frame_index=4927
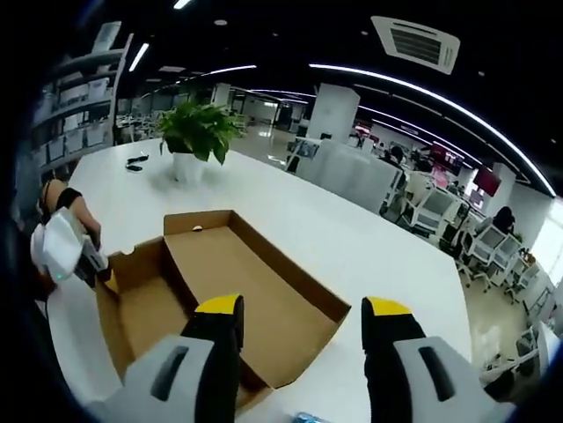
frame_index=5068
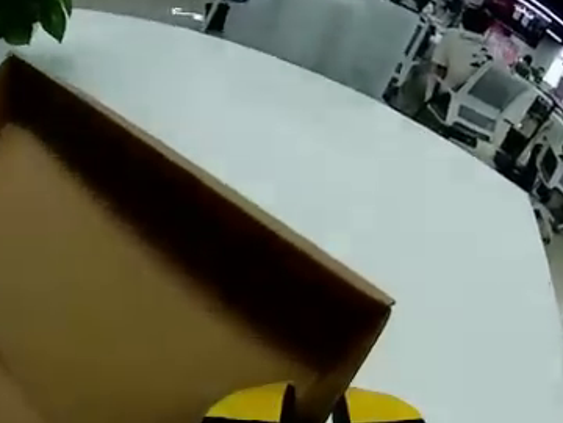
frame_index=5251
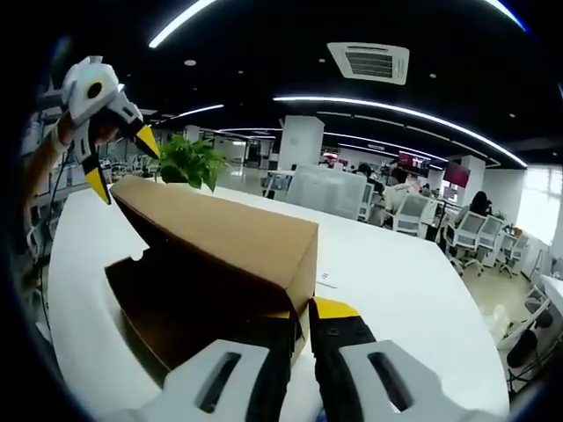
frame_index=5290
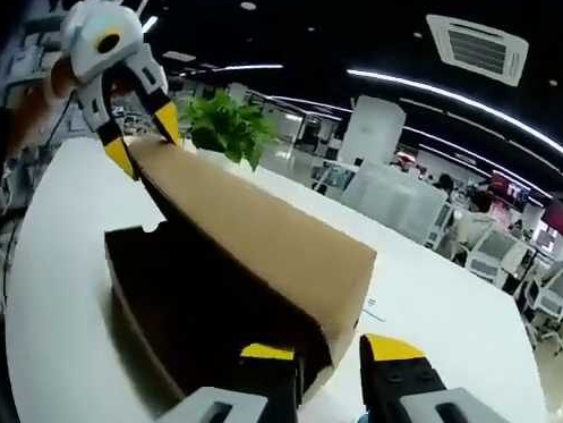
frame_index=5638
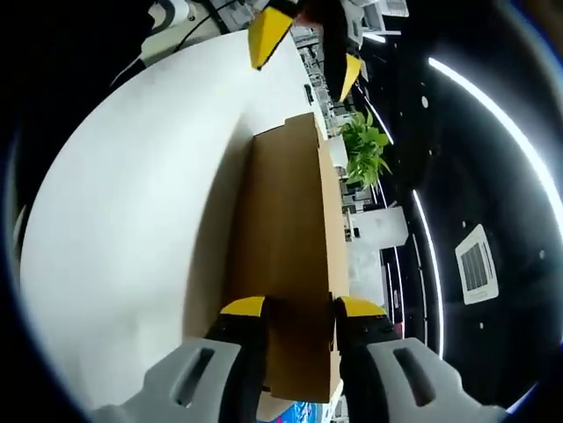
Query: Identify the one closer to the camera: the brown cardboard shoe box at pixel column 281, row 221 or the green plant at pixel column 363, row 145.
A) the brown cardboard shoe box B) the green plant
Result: A
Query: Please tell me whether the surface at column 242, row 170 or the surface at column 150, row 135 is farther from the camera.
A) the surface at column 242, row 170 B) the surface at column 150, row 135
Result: A
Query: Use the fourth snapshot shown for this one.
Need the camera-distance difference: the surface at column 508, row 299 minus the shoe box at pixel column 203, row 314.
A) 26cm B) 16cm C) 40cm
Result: A
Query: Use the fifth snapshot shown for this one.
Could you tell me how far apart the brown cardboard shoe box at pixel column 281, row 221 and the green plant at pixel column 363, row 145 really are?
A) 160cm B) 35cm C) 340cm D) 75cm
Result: D
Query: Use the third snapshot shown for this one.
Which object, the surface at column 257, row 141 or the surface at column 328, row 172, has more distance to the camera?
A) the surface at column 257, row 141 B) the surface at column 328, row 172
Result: A
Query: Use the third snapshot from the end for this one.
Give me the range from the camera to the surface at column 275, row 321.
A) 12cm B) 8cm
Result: B
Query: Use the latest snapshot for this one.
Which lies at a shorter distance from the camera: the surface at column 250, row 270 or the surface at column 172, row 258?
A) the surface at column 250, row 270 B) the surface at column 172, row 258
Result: B
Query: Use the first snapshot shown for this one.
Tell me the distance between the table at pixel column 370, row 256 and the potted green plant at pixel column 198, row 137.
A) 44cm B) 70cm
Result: B
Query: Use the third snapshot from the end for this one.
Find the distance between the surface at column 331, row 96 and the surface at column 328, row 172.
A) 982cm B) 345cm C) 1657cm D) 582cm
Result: B
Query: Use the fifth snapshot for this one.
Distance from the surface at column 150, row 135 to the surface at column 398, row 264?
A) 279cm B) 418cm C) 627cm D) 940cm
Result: C
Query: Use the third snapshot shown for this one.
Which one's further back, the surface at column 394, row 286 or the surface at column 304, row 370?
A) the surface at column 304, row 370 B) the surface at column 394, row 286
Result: B
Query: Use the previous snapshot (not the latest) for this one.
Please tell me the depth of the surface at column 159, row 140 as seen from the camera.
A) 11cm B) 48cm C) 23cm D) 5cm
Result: C
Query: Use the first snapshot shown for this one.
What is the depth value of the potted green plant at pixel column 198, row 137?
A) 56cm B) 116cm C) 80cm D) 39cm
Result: A
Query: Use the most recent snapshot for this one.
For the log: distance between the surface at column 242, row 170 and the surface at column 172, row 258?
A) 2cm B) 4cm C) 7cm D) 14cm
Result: D
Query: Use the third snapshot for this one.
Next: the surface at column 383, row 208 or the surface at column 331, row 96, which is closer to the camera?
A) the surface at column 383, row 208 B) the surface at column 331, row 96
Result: A
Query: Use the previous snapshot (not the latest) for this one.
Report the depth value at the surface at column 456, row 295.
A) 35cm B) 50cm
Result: B
